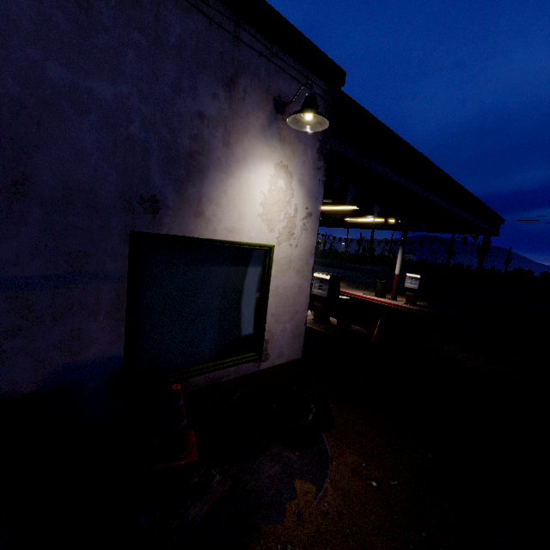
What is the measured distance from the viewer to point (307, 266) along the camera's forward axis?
4.16 metres

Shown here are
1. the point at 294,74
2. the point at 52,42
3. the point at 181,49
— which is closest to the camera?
the point at 52,42

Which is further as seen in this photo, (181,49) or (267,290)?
(267,290)

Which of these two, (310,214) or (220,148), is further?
(310,214)

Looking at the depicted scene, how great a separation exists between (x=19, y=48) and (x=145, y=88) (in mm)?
798

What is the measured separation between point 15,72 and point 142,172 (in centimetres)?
93

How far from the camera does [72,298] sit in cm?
226

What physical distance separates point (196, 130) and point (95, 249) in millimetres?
1468

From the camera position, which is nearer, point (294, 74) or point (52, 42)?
point (52, 42)

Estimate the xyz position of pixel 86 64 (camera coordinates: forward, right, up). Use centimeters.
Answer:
(207, -142, 159)

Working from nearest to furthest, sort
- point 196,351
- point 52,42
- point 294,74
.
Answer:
point 52,42 → point 196,351 → point 294,74

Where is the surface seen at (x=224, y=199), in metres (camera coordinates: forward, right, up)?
(3.04, -0.56, 0.83)

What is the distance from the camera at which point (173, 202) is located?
2672mm

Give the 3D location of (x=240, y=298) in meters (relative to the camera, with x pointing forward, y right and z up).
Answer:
(3.48, -0.44, -0.30)

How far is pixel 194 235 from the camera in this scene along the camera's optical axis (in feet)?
9.44

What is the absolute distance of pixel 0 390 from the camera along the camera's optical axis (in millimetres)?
2055

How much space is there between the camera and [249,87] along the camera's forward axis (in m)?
3.01

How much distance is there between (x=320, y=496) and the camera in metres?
2.89

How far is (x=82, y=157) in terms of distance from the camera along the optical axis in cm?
215

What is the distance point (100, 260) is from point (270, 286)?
6.55ft

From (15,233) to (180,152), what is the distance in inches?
57.1

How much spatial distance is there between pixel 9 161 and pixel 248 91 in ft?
7.43

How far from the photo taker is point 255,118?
3.13 metres
